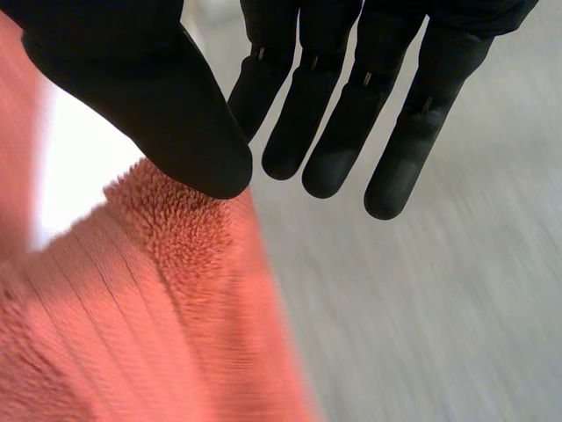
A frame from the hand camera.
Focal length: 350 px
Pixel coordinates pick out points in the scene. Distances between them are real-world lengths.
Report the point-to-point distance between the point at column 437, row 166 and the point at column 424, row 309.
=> 24.4 centimeters
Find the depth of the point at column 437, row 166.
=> 59.7 centimeters
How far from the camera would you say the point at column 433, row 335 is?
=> 50.8 centimeters
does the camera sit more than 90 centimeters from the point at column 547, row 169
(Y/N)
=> N
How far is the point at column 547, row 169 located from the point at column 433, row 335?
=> 32.6 centimeters
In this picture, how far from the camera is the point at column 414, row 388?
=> 49.0 centimeters
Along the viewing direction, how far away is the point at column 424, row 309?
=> 52.4 centimeters
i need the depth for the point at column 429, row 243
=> 55.6 centimeters
